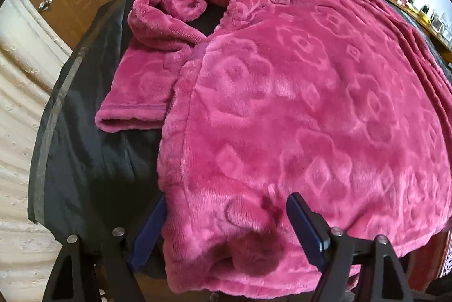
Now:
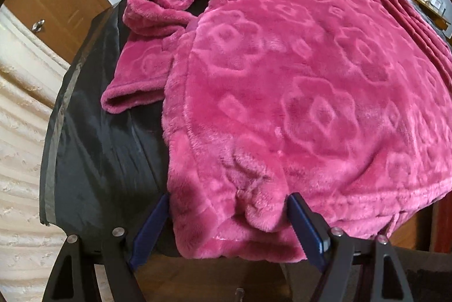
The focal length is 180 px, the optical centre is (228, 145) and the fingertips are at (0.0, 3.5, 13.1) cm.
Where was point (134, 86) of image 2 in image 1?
[130, 112]
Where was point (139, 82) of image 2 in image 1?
[136, 109]
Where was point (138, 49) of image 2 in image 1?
[138, 61]
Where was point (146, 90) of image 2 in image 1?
[142, 120]
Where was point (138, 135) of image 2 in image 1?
[131, 160]
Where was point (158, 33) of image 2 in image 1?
[162, 46]
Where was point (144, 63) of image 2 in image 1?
[143, 82]
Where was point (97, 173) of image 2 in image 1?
[87, 184]
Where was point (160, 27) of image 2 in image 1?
[164, 41]
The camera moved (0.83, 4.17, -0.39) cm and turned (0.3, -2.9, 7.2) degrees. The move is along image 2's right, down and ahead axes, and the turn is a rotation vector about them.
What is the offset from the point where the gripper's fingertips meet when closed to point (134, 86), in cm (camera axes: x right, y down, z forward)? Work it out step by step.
Match in image 1: (130, 112)
Lens distortion: too large to triangulate
Estimated depth ≈ 17.8 cm
Right of the camera ≈ -10.8 cm
Down from the camera ≈ -6.8 cm
Offset = (right, down, depth) - fingertips = (-10.8, -6.8, 17.8) - (0.0, 3.5, 13.1) = (-10.8, -10.3, 4.7) cm
Is that point where the fingertips would close? no
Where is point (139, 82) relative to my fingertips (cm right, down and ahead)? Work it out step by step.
Match in image 1: (136, 109)
Lens distortion: too large to triangulate
Estimated depth ≈ 18.1 cm
Right of the camera ≈ -10.2 cm
Down from the camera ≈ -7.3 cm
Offset = (right, down, depth) - fingertips = (-10.2, -7.3, 18.1) - (0.0, 3.5, 13.1) = (-10.2, -10.8, 5.0) cm
Is that point where the fingertips would close? no
